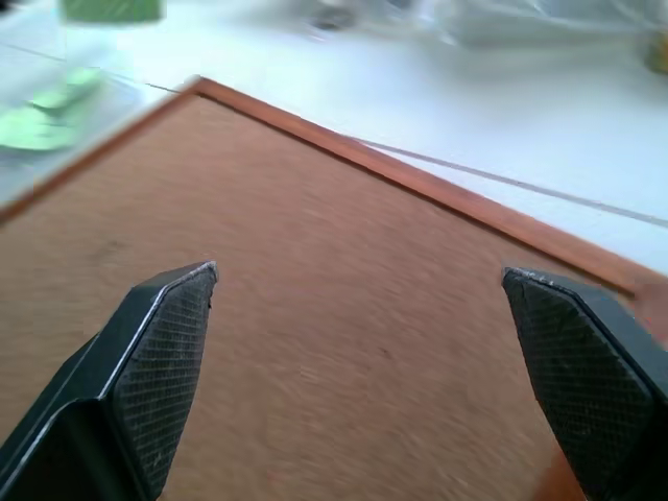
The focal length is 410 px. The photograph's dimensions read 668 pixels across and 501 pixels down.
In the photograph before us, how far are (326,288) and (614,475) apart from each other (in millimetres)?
125

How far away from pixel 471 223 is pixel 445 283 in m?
0.037

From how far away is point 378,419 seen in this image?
0.141 meters

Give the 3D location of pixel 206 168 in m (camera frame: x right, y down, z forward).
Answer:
(-0.075, -0.050, 0.250)

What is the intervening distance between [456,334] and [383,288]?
3.5cm

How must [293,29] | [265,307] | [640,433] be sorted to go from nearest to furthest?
[640,433] < [265,307] < [293,29]

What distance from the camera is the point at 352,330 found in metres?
0.163

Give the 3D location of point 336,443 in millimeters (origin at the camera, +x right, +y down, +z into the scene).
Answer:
(3, 66, 139)

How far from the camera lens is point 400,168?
0.720ft

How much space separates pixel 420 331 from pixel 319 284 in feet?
0.155

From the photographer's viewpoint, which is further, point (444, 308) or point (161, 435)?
point (444, 308)

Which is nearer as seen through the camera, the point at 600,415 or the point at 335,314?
the point at 600,415

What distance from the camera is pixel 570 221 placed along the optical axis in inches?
7.37

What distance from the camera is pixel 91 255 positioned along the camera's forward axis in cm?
21.3

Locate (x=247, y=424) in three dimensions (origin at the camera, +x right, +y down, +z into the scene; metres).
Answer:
(-0.029, 0.062, 0.146)

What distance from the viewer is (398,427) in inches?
5.46

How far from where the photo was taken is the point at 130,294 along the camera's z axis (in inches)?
2.98

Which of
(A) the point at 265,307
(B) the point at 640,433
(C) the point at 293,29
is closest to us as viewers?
(B) the point at 640,433

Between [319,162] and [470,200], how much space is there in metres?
0.086

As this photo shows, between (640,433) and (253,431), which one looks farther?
(253,431)

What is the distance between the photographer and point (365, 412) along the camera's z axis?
0.143 m

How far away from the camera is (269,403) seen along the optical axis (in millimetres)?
149

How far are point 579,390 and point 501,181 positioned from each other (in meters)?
0.161
